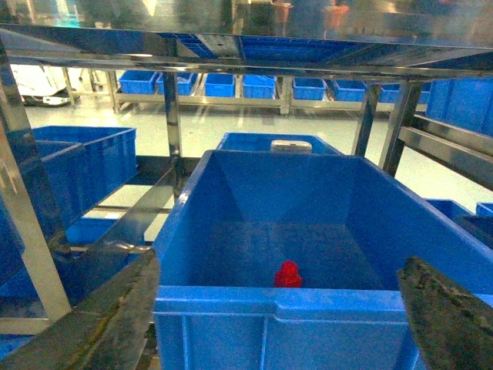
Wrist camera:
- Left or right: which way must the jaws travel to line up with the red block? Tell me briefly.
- Should be right.
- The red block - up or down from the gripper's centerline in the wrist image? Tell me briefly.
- Down from the camera's view.
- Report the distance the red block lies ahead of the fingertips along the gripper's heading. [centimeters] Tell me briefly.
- 26.8 centimetres in the pointing direction.
